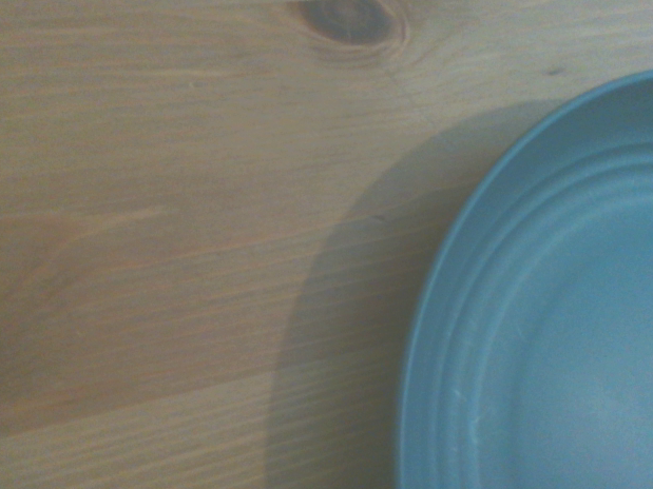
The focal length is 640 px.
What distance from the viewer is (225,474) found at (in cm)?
14.2

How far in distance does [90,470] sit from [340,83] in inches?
4.33

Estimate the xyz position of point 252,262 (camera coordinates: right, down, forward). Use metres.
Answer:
(-0.018, 0.004, 0.153)

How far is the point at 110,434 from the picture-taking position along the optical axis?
0.452 ft

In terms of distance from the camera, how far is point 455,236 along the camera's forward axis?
135 millimetres

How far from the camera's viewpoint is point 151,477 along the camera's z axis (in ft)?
0.454

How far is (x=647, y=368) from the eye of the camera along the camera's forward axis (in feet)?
0.554

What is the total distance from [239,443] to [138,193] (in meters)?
0.062

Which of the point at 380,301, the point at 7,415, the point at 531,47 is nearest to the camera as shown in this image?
the point at 7,415

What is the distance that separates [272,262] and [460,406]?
2.22 inches

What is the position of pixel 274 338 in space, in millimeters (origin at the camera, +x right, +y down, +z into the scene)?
(-12, 22, 151)

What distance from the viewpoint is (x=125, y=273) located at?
5.69 inches

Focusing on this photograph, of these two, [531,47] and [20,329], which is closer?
[20,329]

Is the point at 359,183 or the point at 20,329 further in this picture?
the point at 359,183

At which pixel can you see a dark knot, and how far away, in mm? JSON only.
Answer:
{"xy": [344, 20], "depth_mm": 171}

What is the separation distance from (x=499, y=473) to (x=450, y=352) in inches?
1.24

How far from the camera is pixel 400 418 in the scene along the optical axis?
0.416 ft

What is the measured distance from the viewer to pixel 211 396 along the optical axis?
0.475 ft
